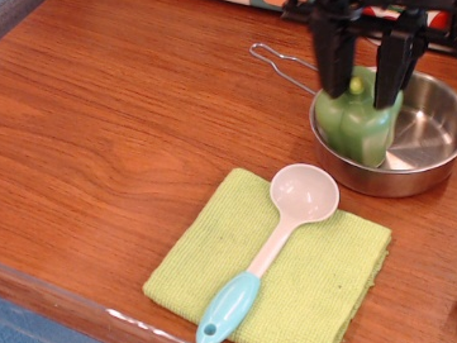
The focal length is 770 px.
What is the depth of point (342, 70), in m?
0.438
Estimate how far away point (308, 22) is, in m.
0.426
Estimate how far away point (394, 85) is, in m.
0.410
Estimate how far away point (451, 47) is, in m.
0.389
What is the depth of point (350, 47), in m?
0.437
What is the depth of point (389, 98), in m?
0.417
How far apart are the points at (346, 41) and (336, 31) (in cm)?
2.3
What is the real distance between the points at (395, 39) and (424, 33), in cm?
1.6
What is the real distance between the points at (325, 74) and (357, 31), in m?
0.031
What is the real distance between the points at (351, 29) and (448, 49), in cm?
5.4
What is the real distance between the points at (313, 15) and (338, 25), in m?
0.015
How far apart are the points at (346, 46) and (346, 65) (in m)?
0.013
